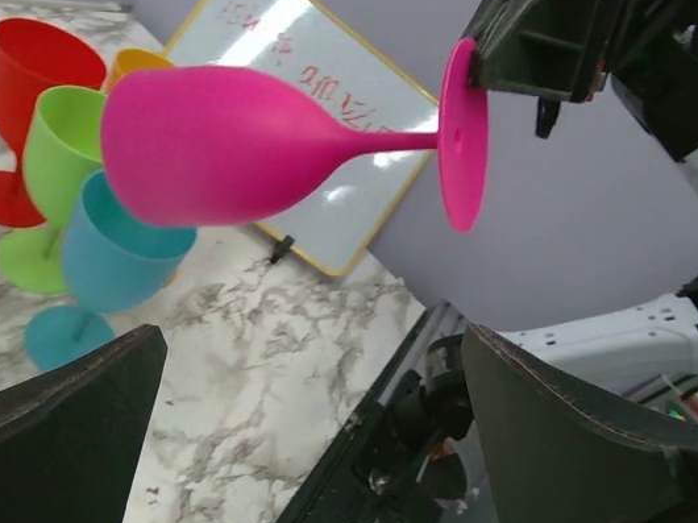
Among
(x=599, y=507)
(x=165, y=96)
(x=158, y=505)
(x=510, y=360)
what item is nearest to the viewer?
(x=599, y=507)

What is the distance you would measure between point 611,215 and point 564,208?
0.062m

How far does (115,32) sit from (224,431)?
669 mm

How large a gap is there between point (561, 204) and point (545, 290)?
0.137 m

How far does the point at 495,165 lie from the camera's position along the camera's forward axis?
0.763 metres

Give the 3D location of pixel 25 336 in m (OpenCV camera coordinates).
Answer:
(-0.266, 0.062, 0.413)

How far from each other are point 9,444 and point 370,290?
0.701 metres

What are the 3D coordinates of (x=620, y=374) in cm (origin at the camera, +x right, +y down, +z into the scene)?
(25.1, 10.5, 47.8)

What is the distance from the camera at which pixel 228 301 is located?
1.899 ft

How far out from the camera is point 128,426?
11.9 cm

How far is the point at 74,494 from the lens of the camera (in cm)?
9.4

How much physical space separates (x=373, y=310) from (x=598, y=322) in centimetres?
32.1

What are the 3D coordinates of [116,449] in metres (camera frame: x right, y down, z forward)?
(-0.052, 0.042, 0.113)

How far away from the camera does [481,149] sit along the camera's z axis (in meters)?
0.231

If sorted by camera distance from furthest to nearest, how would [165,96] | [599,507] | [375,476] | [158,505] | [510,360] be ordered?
[375,476] → [158,505] → [165,96] → [510,360] → [599,507]

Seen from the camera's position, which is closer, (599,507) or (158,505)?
(599,507)

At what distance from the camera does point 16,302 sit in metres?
0.428

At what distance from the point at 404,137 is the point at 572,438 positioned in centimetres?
15.9

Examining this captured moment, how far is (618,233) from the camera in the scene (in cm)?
72.9

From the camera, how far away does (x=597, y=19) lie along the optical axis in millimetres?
247

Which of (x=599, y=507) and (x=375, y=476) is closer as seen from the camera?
(x=599, y=507)

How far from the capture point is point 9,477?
0.247 ft
